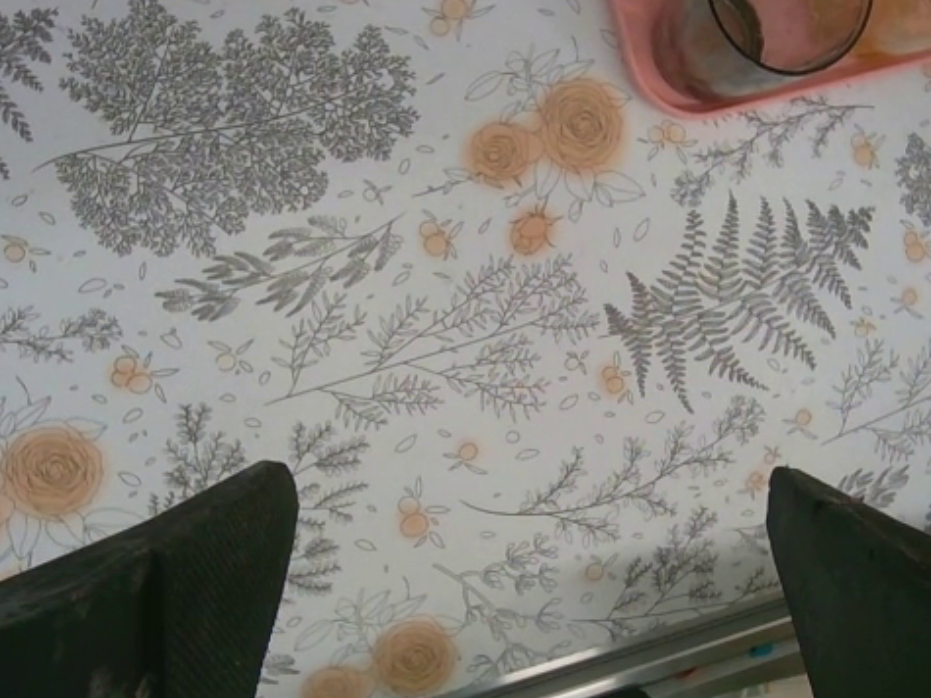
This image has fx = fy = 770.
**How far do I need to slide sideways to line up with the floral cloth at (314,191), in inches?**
3.8 left

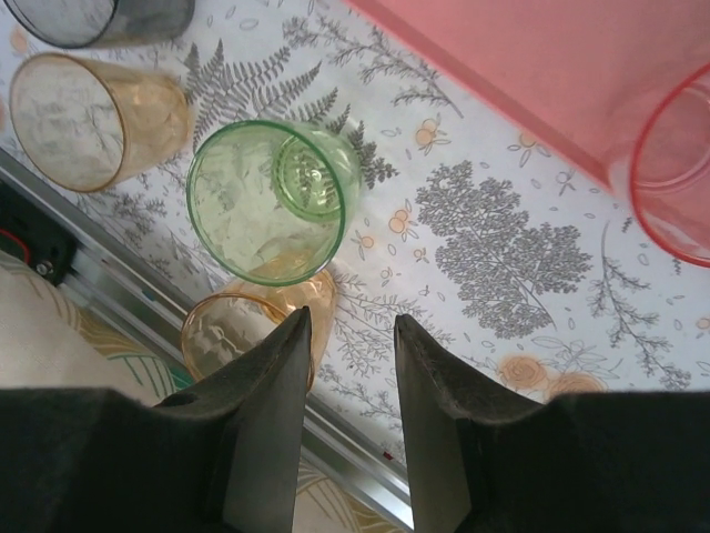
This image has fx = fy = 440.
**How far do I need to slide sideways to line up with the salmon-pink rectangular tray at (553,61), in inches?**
4.3 right

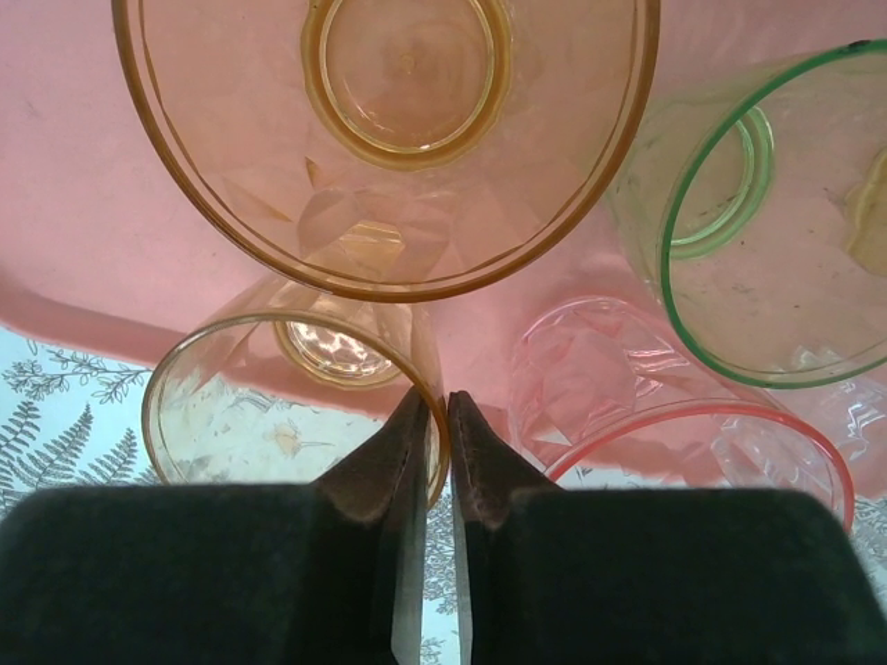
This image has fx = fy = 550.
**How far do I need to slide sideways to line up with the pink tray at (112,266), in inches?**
4.6 left

